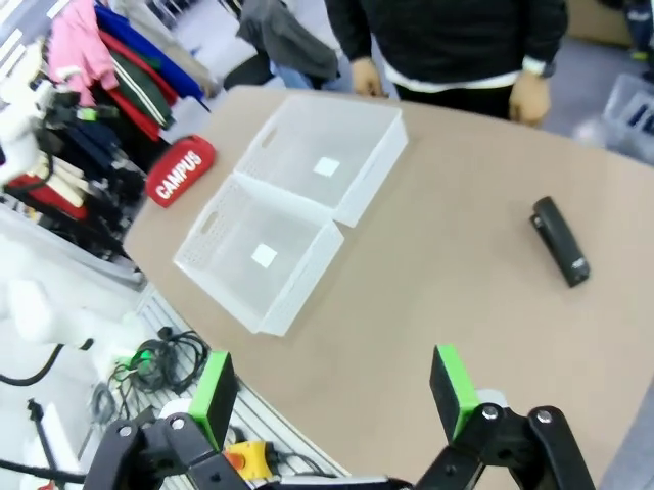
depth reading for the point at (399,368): 0.481 m
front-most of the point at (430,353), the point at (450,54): The point at (430,353)
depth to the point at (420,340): 0.483 m
